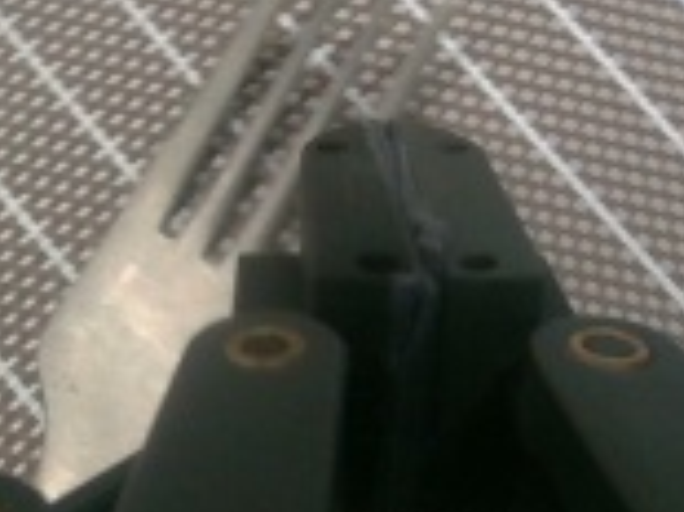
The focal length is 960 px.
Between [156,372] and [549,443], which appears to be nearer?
[549,443]

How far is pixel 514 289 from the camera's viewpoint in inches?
3.26

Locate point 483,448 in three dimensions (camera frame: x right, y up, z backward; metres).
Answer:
(0.013, -0.018, -0.087)

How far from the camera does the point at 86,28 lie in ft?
0.38

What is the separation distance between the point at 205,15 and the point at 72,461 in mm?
54

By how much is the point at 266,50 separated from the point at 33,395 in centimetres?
4.8

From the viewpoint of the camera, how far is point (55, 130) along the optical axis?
11.2 cm

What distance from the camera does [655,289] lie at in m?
0.11

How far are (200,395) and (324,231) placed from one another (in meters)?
0.02

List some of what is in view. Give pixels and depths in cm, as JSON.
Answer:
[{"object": "fork", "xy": [209, 227], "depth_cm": 11.1}]

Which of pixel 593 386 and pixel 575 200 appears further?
pixel 575 200

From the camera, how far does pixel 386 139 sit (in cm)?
11.1

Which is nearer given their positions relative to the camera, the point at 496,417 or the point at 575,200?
the point at 496,417

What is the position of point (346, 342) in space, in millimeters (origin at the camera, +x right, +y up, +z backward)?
(0, -8, -85)

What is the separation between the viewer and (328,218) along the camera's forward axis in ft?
0.30

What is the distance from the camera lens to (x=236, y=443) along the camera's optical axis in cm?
6.8

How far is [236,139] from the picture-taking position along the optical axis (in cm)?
11.3

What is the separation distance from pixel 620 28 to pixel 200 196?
0.05 m
